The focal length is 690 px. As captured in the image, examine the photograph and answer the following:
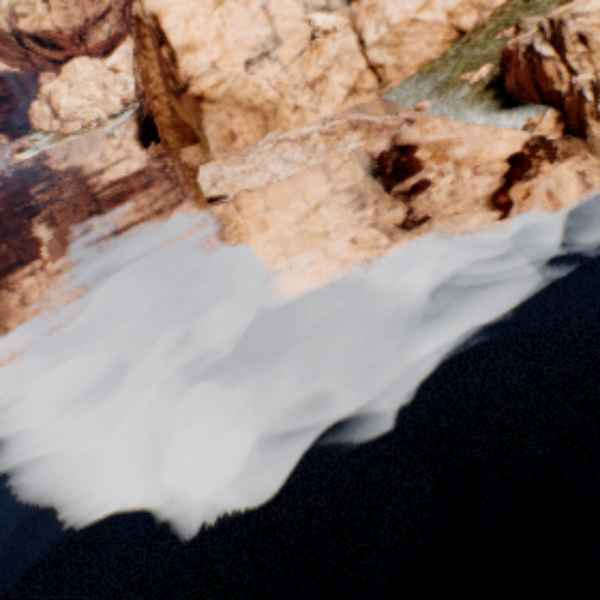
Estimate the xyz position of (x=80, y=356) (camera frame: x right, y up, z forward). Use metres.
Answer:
(-7.91, -1.87, 25.57)

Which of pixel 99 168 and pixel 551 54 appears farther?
pixel 99 168

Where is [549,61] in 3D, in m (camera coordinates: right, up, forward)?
(11.56, 11.06, 30.13)

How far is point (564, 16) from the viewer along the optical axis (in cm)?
2934

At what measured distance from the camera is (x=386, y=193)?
97.4 ft

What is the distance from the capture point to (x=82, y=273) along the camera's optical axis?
115 feet

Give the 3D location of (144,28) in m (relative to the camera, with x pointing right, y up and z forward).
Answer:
(-13.05, 22.80, 54.72)

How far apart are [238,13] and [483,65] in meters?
24.5

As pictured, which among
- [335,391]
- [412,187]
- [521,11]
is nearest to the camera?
[335,391]

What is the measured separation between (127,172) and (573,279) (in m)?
46.5

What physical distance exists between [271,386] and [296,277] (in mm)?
6754

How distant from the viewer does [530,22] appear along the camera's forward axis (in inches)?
1368

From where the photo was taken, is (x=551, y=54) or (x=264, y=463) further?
(x=551, y=54)

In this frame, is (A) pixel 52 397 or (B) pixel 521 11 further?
(B) pixel 521 11

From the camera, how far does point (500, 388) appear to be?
15555 millimetres

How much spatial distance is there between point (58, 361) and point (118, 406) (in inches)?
233

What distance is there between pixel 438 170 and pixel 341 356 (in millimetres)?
14145

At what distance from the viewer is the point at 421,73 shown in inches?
1850

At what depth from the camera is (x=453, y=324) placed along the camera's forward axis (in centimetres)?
1854

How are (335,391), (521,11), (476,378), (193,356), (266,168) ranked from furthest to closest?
(521,11) > (266,168) > (193,356) > (335,391) > (476,378)

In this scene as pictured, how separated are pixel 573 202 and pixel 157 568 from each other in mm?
16459

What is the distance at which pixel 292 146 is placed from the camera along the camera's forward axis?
3849 centimetres

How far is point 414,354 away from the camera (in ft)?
58.9
